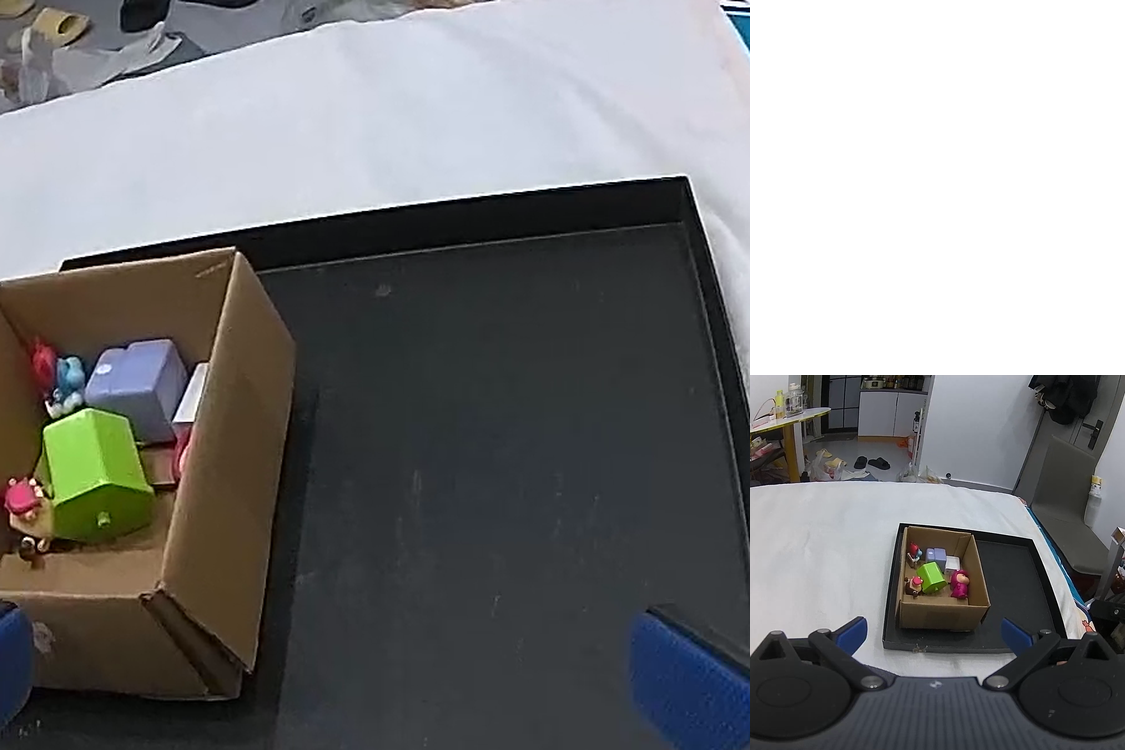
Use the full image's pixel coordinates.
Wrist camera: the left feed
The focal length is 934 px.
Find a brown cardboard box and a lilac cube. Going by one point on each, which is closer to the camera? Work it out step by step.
Brown cardboard box: pixel (102, 624), depth ≈ 33.2 cm
Lilac cube: pixel (138, 375), depth ≈ 46.4 cm
Depths: 33.2 < 46.4
Closer: brown cardboard box
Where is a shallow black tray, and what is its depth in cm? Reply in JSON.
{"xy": [527, 462], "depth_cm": 43.6}
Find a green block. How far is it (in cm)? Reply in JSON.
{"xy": [92, 473], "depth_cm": 42.3}
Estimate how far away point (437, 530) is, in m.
0.424
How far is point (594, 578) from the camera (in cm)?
38.8
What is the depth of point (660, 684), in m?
0.113
